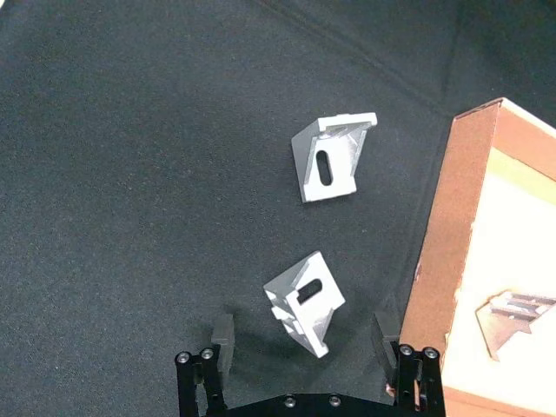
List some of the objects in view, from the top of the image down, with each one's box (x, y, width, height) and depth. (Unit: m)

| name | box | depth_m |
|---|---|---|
| brown cardboard box | [400, 98, 156, 319] | 0.260 |
| silver metal corner bracket | [292, 113, 85, 89] | 0.203 |
| silver metal corner bracket | [263, 251, 82, 107] | 0.198 |

